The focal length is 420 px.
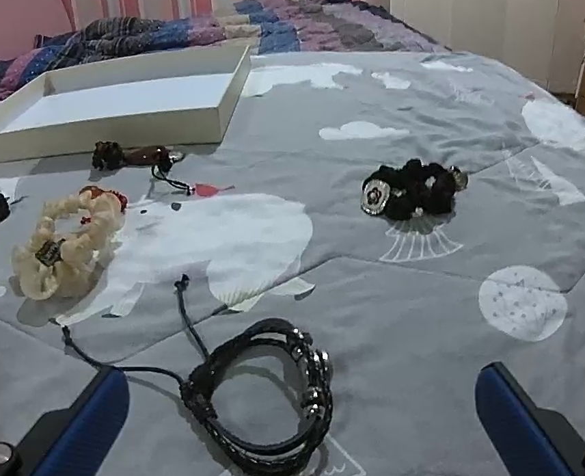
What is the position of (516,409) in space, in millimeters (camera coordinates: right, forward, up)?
(51, 81, -39)

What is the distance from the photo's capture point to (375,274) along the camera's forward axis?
23.2 cm

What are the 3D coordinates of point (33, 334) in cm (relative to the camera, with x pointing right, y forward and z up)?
(-14.6, 20.0, -5.4)

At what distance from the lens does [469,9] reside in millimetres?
2178

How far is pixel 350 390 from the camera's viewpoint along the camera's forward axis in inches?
6.87

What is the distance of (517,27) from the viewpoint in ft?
7.32

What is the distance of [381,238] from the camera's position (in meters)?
0.26

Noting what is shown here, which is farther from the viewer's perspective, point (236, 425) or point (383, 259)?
point (383, 259)

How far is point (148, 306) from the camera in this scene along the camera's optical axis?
217 millimetres

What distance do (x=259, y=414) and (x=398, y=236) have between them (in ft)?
0.46

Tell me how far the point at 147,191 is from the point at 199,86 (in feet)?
0.79

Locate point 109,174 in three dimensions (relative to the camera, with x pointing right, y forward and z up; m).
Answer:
(-0.157, 0.334, 0.054)

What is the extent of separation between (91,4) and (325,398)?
3.30m

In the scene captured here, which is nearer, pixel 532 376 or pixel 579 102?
pixel 532 376

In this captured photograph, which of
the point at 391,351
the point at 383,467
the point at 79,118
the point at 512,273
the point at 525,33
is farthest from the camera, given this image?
the point at 525,33

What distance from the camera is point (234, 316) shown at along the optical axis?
21.2 cm

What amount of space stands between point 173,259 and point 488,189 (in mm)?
233

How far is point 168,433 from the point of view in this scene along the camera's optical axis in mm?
158

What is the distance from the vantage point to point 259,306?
217 millimetres

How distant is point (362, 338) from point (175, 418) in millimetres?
95

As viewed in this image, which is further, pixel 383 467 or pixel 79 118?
pixel 79 118

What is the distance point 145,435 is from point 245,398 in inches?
1.85

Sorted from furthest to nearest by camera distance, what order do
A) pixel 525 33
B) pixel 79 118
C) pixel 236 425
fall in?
pixel 525 33 → pixel 79 118 → pixel 236 425
